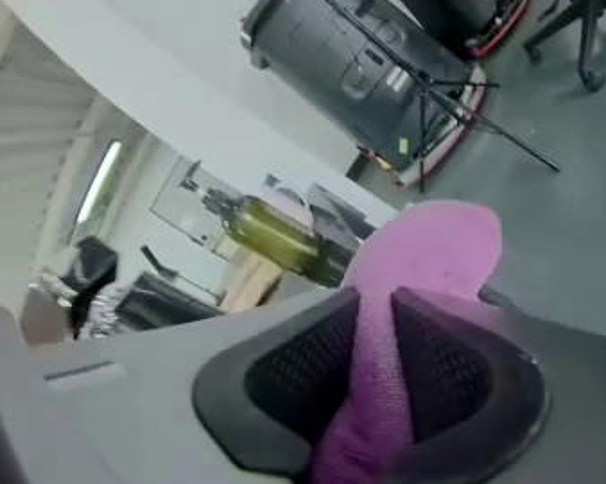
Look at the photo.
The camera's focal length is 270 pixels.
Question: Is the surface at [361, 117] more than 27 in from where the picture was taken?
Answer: Yes

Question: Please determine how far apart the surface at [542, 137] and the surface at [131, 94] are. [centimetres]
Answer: Approximately 137.9 cm

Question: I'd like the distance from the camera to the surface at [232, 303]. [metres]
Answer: Approximately 0.558 m

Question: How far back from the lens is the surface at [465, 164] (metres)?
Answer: Approximately 0.936 m

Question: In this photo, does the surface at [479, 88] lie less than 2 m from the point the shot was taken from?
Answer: Yes

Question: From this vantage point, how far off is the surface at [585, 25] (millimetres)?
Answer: Approximately 385 mm

